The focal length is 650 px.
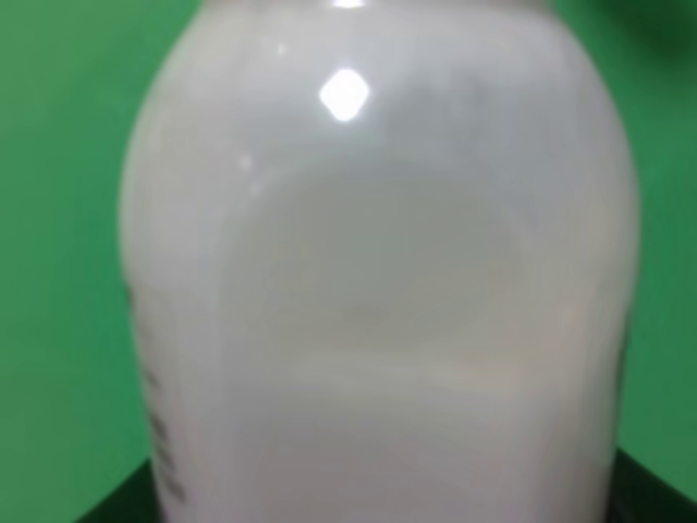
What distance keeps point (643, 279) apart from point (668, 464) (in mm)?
187

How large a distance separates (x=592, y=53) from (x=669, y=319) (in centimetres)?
12.1

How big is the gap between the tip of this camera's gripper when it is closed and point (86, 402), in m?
0.17

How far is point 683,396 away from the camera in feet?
0.85

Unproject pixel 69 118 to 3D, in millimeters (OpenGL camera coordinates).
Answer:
(-117, 63, -281)

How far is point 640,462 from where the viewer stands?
0.11 m

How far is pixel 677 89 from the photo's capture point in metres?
0.29

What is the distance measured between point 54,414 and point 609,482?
0.21 m

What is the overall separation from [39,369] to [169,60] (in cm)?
14.1

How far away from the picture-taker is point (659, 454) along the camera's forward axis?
10.2cm

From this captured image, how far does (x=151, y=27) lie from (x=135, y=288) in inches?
4.61

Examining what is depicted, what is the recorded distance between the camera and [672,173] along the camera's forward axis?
281 mm

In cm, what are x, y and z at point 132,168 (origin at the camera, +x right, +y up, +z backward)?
(-9.0, 4.1, -27.8)

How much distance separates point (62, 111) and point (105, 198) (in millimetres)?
44

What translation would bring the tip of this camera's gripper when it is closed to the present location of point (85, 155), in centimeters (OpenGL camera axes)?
(-11.4, 7.7, -15.8)

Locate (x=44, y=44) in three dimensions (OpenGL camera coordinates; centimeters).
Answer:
(-13.1, 9.7, -28.9)

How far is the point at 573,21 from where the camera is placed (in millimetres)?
298

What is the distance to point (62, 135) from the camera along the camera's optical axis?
0.28 meters

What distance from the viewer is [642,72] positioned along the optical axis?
292mm

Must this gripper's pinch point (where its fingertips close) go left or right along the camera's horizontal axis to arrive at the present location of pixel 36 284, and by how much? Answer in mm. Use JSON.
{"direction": "left", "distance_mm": 128}

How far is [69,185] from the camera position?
0.900ft

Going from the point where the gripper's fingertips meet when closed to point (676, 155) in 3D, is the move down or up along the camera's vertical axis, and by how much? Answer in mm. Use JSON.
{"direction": "up", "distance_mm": 78}
